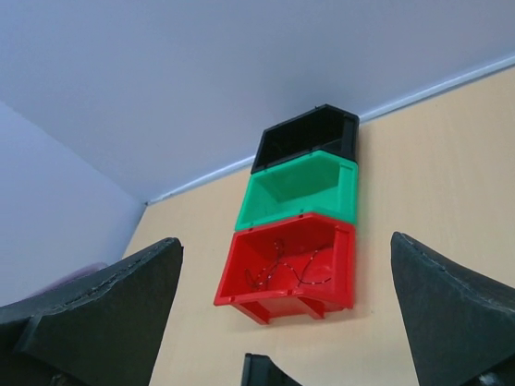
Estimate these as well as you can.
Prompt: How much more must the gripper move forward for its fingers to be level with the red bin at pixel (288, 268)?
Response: 19.4 centimeters

